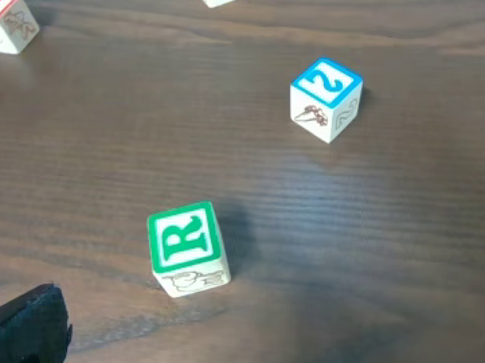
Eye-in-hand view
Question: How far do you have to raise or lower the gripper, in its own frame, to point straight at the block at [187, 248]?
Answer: down: 4.2 cm

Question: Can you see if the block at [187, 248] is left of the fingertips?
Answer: yes

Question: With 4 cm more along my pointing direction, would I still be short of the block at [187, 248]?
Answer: yes

